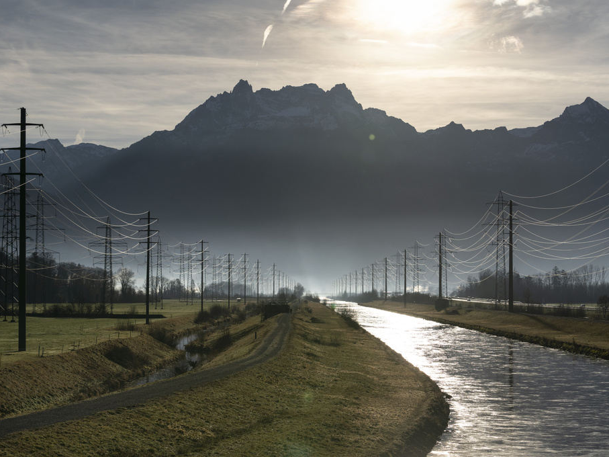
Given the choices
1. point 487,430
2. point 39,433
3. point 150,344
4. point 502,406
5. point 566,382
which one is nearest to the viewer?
point 39,433

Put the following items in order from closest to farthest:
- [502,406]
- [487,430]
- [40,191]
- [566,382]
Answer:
[487,430], [502,406], [566,382], [40,191]

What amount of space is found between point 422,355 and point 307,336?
12648mm

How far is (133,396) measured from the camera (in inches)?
1097

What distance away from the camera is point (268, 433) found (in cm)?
2489

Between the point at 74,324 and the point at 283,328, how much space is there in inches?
999

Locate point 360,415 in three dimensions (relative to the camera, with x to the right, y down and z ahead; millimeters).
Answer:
(2668, 8900, 29647)

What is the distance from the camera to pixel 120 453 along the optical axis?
2049 centimetres

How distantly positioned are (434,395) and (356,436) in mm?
12305

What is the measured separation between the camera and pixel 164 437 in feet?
75.1

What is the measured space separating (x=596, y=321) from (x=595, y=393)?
41344 millimetres

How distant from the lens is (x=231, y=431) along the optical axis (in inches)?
990

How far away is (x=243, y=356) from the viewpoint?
46737mm

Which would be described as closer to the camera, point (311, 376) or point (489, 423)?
point (489, 423)

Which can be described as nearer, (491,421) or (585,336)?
(491,421)

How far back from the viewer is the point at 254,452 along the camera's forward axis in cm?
2181

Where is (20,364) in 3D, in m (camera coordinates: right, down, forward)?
(-16.77, 8.07, 38.20)

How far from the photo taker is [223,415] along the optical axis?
2715cm

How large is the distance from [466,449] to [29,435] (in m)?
16.4

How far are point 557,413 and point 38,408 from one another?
90.6 ft

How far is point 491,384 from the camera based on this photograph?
42796 mm

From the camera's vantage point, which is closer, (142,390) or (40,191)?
(142,390)

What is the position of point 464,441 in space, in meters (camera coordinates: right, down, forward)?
(7.04, 9.32, 27.04)
